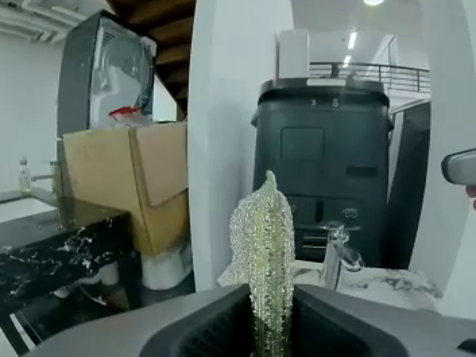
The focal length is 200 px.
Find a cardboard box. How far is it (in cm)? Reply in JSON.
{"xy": [128, 181], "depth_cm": 60.0}
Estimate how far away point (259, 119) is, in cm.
82.4
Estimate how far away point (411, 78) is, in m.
4.761
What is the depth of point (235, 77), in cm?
91.3
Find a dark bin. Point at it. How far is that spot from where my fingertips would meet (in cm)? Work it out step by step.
Where the fingertips would meet: at (280, 279), depth ≈ 11.0 cm
Dark bin: at (336, 155), depth ≈ 72.8 cm
Ahead = object depth - fingertip depth = 72.8 - 11.0 = 61.8 cm
Right of the fingertips ≈ 25.0 cm
Down from the fingertips ≈ -16.8 cm
Straight-line distance = √(ahead² + right² + down²) = √(61.8² + 25.0² + (-16.8)²) = 68.7 cm
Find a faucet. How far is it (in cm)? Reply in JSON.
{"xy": [339, 247], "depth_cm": 37.2}
